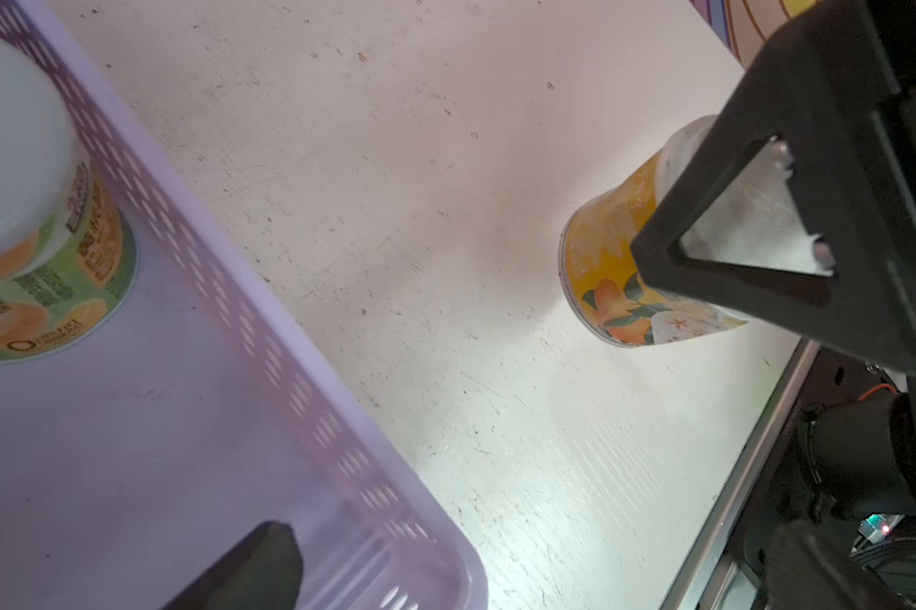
**Question:** Does aligning the hand with the shallow lavender perforated plastic basket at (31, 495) involve moving right?
**Answer:** No.

**Question:** How far forward until the jaws are level with the shallow lavender perforated plastic basket in centimeters?
**Answer:** 5.9 cm.

